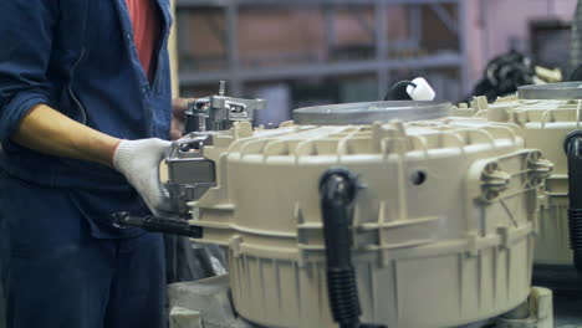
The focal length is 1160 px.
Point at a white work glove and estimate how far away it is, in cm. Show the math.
Location: (144, 170)
Edge pixels: (132, 141), (163, 215)
Apparent size = sqrt((163 - 132)**2 + (215 - 141)**2) = 80 px
Actual size ~ 14.5 cm
Distance = focal length * actual size / apparent size = 1160 * 14.5 / 80 = 210.2 cm
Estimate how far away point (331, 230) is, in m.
1.71
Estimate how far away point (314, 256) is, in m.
1.77
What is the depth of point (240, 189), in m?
1.83
